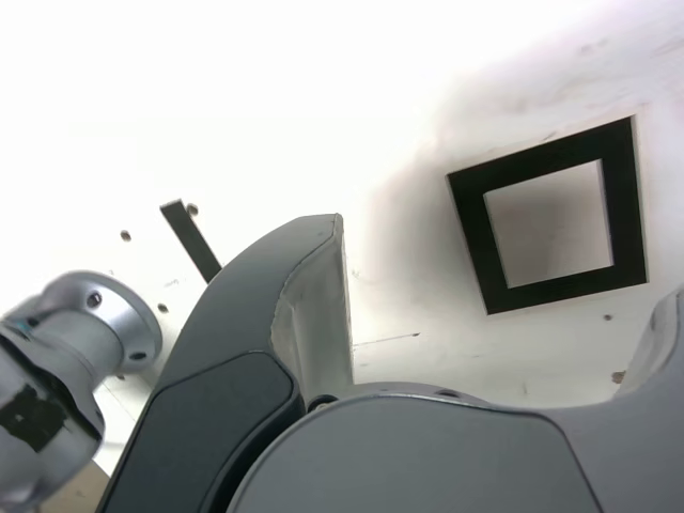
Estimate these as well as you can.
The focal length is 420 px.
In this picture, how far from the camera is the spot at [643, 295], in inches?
10.2
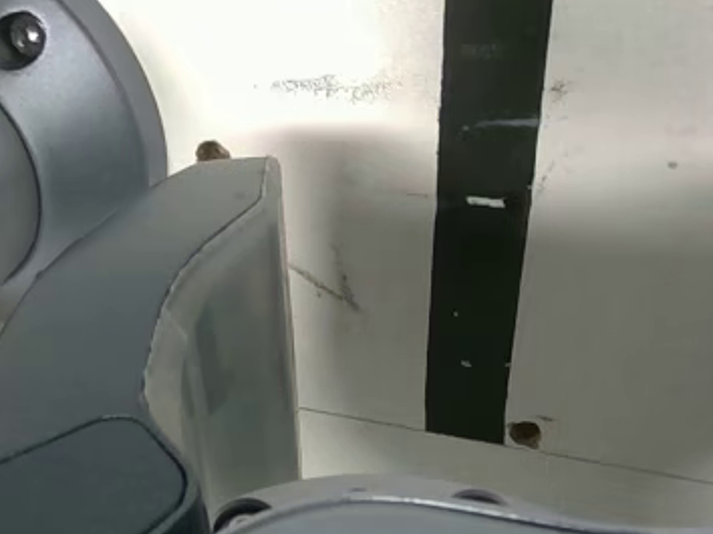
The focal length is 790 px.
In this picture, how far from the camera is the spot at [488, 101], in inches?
6.4
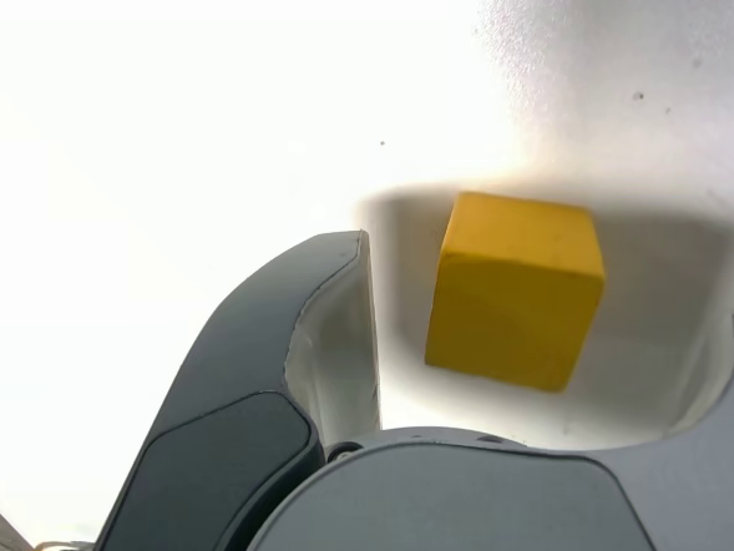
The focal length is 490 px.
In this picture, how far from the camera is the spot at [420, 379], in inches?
7.9
